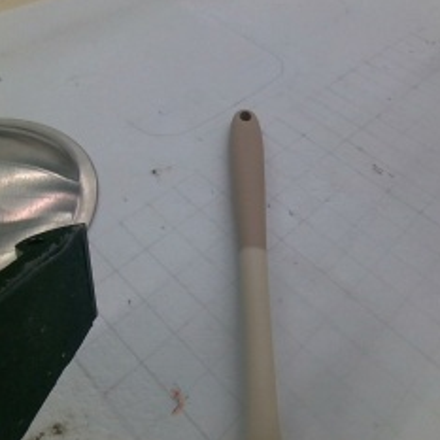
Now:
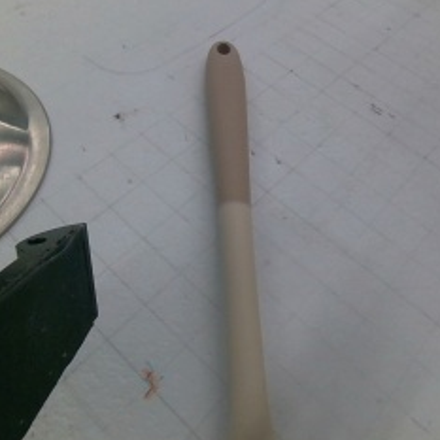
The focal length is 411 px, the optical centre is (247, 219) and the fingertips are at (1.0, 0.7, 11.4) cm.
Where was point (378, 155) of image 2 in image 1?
[378, 210]
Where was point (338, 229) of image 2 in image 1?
[343, 273]
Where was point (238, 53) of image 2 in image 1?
[258, 119]
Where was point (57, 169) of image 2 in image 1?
[102, 215]
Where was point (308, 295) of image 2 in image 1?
[315, 330]
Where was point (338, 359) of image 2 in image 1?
[341, 387]
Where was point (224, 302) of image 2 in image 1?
[242, 334]
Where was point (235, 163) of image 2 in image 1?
[253, 213]
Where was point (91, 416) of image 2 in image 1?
[126, 427]
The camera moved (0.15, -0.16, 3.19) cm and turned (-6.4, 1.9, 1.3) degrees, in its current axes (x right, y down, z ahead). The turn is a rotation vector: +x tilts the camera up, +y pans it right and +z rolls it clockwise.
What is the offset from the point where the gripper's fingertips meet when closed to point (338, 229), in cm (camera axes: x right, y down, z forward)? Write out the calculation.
Match in image 1: (343, 273)
Lens distortion: small
Corrected for the turn = (343, 273) rotated by (6.4, -1.9, -1.3) degrees = (329, 225)
Shift in x = 329 - 338 = -9 px, too small to triangulate
Depth by eye: about 19.4 cm
Right of the camera = (x - centre x) * depth / focal length = (338 - 247) * 19.4 / 411 = 4.3 cm
Down from the camera = (y - centre y) * depth / focal length = (229 - 219) * 19.4 / 411 = 0.5 cm
Offset = (right, down, depth) - fingertips = (4.3, 0.5, 19.4) - (1.0, 0.7, 11.4) = (3.3, -0.2, 8.0) cm
If I closed now, would that point be between the fingertips? no
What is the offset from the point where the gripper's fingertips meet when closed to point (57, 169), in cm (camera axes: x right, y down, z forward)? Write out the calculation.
Match in image 1: (102, 215)
Lens distortion: small
Corrected for the turn = (102, 215) rotated by (6.4, -1.9, -1.3) degrees = (85, 172)
Shift in x = 85 - 57 = 28 px
Pixels from centre = 85 - 247 = -162 px
Depth = (focal length * move right - pixels from centre * move ahead) / shift = (411 * 0.15 - (-162) * 3.19) / 28 = (61.65 - (-516.78)) / 28 = 578.43 / 28 = 20.7 cm
Right of the camera = (x - centre x) * depth / focal length = (57 - 247) * 20.7 / 411 = -9.6 cm
Down from the camera = (y - centre y) * depth / focal length = (169 - 219) * 20.7 / 411 = -2.5 cm
Offset = (right, down, depth) - fingertips = (-9.6, -2.5, 20.7) - (1.0, 0.7, 11.4) = (-10.6, -3.2, 9.3) cm
If I closed now, would that point be between the fingertips? no
